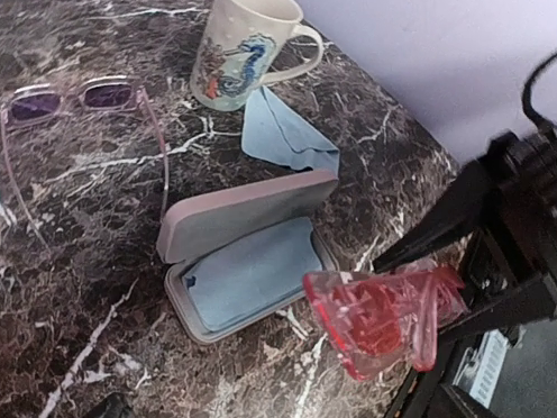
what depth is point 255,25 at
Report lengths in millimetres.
342 millimetres

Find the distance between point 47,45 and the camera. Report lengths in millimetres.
379 millimetres

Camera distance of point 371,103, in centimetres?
61.5 centimetres

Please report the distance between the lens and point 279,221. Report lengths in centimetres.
35.2 centimetres

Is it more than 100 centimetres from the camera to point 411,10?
no

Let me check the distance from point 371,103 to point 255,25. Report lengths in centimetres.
32.5 centimetres

